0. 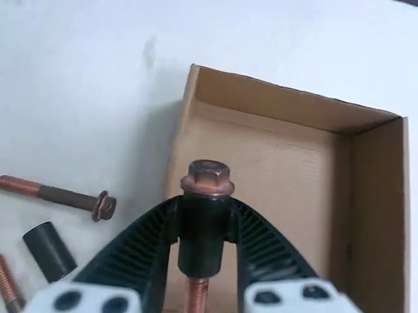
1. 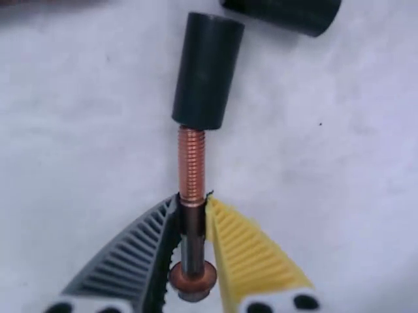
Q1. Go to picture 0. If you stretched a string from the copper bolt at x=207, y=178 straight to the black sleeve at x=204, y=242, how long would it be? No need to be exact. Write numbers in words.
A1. Three centimetres

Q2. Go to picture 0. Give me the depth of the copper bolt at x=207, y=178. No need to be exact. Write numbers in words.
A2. Eleven centimetres

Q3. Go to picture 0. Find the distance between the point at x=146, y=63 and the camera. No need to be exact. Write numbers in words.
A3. Twenty-three centimetres

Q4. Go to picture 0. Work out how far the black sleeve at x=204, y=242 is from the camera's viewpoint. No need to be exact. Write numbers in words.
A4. Twelve centimetres

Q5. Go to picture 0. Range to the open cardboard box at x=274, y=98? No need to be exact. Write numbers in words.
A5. Twenty centimetres

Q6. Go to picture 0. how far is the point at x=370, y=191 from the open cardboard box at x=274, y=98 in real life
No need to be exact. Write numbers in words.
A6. Ten centimetres

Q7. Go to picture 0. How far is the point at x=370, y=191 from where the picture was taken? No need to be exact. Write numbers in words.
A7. Twenty-one centimetres

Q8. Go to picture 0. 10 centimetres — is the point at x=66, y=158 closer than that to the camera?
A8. No

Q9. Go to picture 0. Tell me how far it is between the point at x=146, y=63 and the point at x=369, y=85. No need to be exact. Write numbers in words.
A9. Nineteen centimetres

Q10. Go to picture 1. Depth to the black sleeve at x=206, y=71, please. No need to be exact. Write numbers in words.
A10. Nine centimetres

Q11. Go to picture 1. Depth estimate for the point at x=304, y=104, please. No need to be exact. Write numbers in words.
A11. Thirteen centimetres

